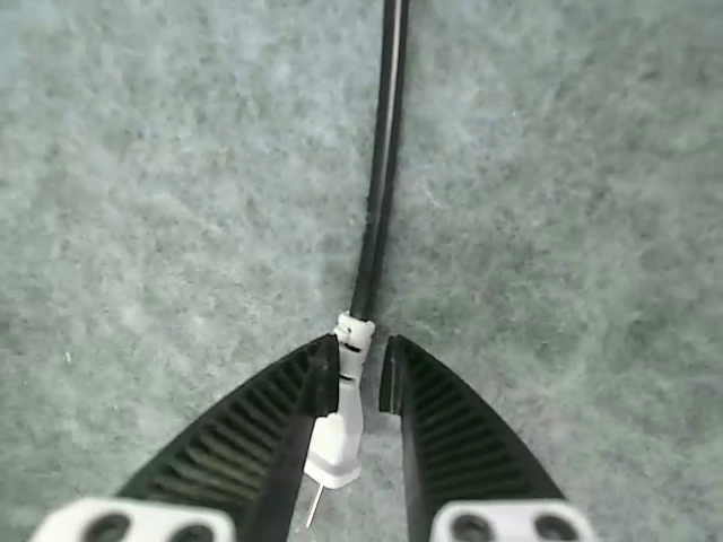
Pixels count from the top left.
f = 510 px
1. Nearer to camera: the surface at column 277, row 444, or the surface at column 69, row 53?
the surface at column 277, row 444
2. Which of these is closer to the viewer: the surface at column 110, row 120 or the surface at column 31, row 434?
the surface at column 110, row 120
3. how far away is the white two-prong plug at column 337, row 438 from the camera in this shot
approximately 12.9 cm
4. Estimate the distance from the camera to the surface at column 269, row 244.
approximately 12.5 cm
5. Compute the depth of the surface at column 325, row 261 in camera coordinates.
approximately 12.5 cm
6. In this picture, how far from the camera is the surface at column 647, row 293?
approximately 12.1 cm
